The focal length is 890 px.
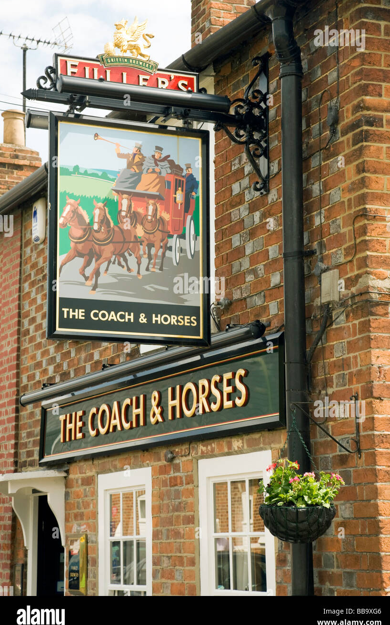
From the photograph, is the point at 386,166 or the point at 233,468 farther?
the point at 233,468

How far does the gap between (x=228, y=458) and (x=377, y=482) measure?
179 centimetres

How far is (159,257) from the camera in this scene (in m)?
6.44

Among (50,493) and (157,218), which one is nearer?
(157,218)

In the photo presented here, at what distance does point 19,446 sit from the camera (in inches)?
440

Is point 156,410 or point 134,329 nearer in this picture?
point 134,329

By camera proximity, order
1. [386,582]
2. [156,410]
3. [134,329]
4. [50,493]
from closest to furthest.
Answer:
[386,582]
[134,329]
[156,410]
[50,493]

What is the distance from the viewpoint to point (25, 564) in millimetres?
10688

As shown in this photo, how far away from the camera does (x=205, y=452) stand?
7072 millimetres

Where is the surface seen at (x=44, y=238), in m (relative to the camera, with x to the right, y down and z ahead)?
(-1.83, -0.90, 10.77)

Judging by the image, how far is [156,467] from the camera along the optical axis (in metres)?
7.86

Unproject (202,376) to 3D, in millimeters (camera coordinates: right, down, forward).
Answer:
(57, 515, 7084)

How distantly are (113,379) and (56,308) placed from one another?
8.79 feet

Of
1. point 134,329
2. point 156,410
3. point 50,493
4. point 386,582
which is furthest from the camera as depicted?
point 50,493

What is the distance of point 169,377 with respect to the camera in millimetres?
7578

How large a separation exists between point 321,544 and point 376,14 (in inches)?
135

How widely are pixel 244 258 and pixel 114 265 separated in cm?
113

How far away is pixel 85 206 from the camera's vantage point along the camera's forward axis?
20.6 feet

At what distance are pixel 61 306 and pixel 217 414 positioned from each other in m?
1.56

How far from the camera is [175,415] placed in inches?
293

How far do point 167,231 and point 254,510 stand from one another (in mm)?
2158

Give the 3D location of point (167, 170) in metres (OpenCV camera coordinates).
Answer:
(-0.20, -1.03, 6.45)

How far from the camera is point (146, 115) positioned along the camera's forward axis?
8454mm
